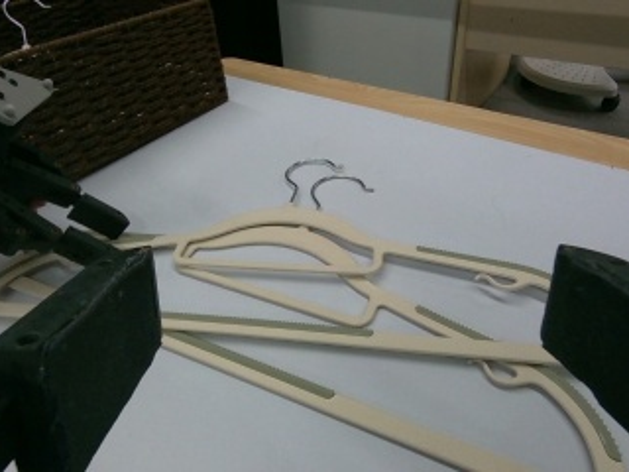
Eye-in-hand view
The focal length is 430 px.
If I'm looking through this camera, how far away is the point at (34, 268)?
Approx. 0.330 m
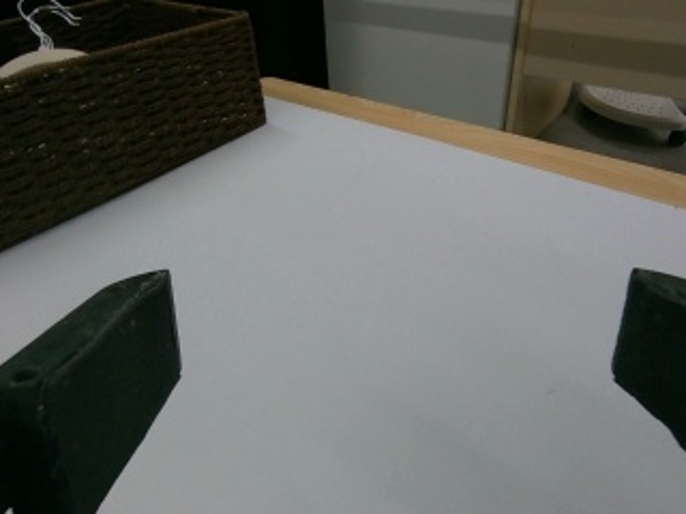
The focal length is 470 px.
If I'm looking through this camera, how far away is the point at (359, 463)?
Approx. 0.226 m
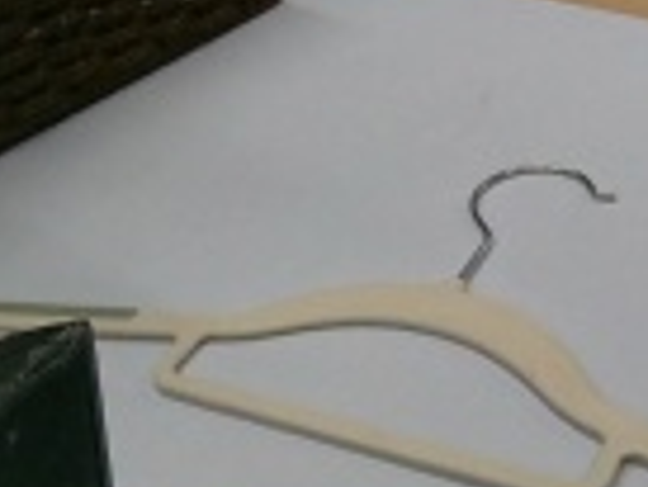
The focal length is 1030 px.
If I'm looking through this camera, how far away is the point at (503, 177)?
Approx. 0.395 m
